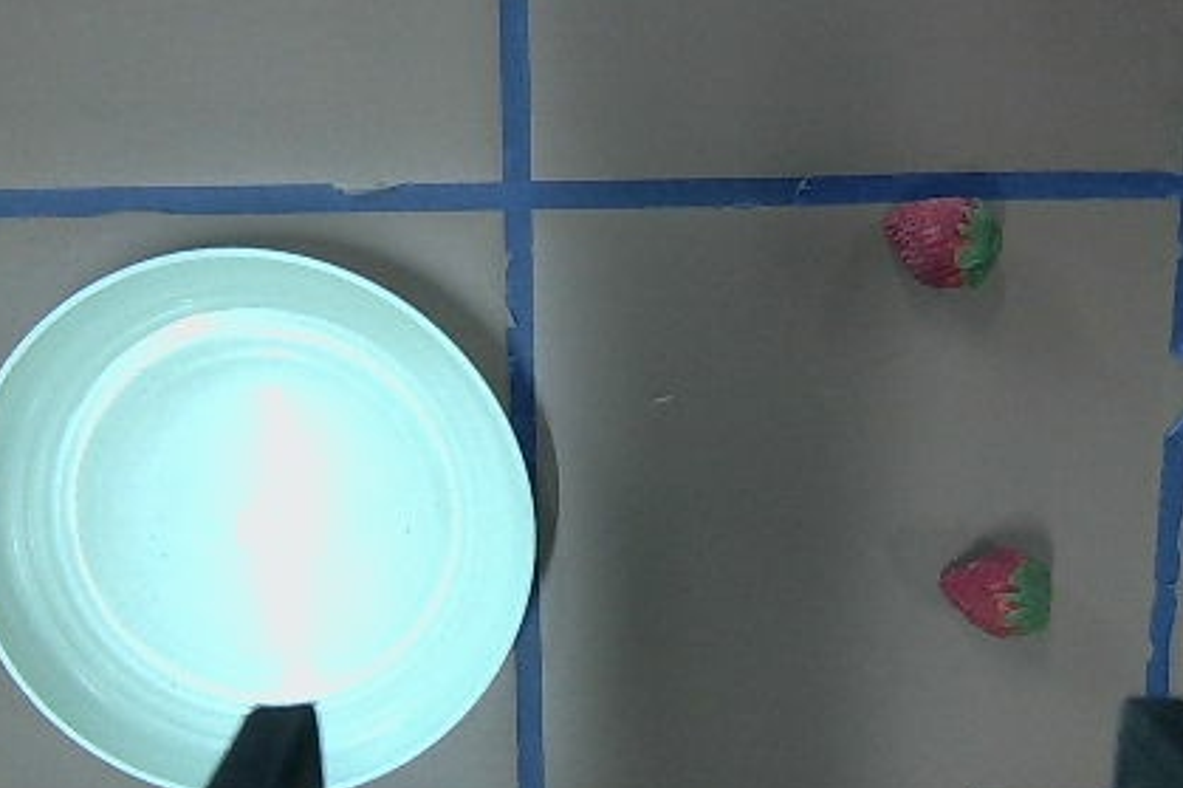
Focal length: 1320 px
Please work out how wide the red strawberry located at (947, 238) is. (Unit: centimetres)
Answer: About 3.6 centimetres.
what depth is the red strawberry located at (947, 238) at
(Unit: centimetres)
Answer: About 43.4 centimetres.
